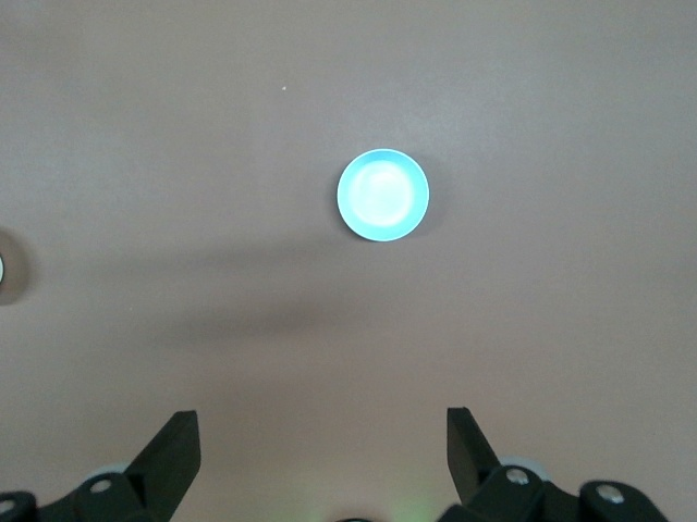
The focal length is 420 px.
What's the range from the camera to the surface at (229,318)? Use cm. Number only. 63.8
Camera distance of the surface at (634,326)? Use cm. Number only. 63.0
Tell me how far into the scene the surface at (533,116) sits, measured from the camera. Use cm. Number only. 57.5
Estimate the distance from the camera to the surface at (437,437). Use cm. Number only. 67.1
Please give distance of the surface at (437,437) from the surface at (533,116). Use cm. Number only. 50.3
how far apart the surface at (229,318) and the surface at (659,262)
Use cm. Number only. 64.1
